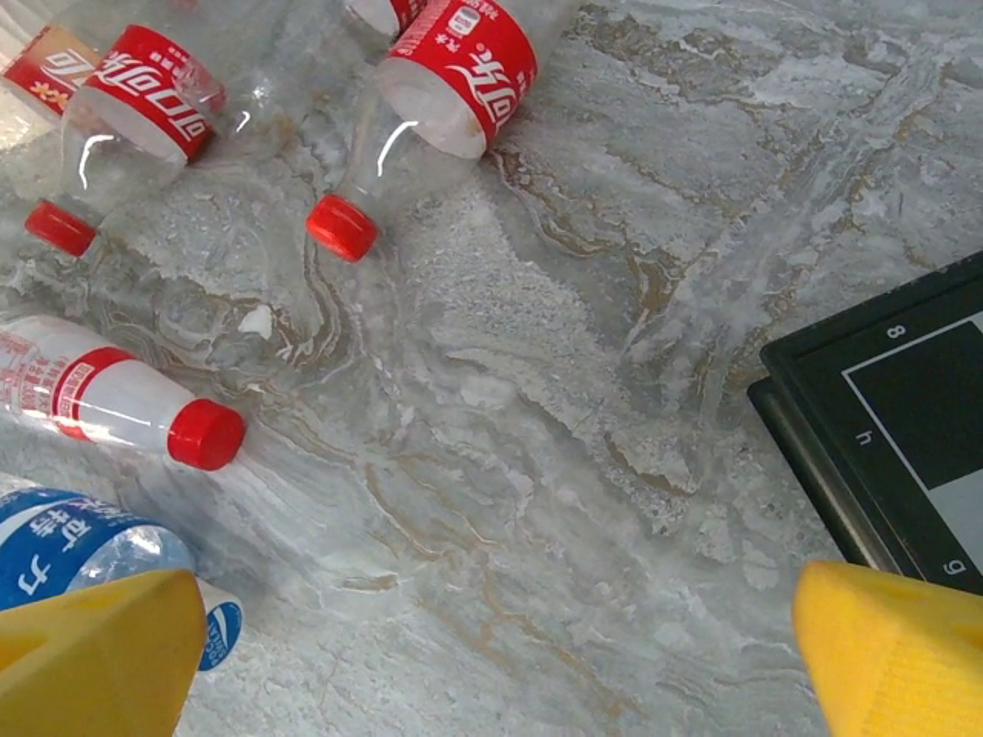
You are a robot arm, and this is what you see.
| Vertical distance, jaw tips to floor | 14.0 centimetres |
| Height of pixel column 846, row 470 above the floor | 4.1 centimetres |
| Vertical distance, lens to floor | 23.6 centimetres |
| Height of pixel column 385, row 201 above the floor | 2.7 centimetres |
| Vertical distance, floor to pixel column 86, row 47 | 5.3 centimetres |
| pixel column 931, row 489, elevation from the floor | 4.1 centimetres |
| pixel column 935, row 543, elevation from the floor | 4.1 centimetres |
